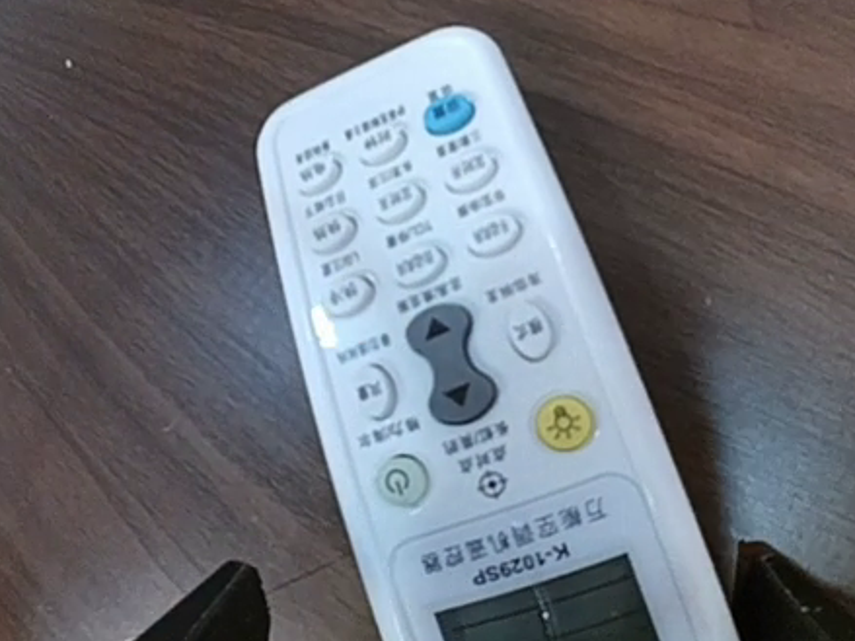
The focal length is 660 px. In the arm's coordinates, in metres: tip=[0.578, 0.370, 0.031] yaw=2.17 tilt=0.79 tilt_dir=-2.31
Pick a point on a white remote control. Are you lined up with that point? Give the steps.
White remote control: at (536, 567)
Going straight down, the gripper lands at: (503, 605)
Error right in the image ~ 0.008 m
Error up in the image ~ 0.008 m
Image right, in the arm's axes = (cos(yaw), sin(yaw)) = (cos(2.17), sin(2.17)) = (-0.564, 0.826)
Image up, in the arm's axes = (-sin(yaw), cos(yaw)) = (-0.826, -0.564)
Move = error right * image right + error up * image up = 0.008 * (-0.564, 0.826) + 0.008 * (-0.826, -0.564) = (-0.011, 0.002) m
Target = tip + move = (0.578, 0.370) + (-0.011, 0.002) = (0.567, 0.372) m
Length of the move = sqrt((-0.011)**2 + 0.002**2) = 0.011 m
Lined up (within 0.02 m)? 0.011 < 0.02, so yes
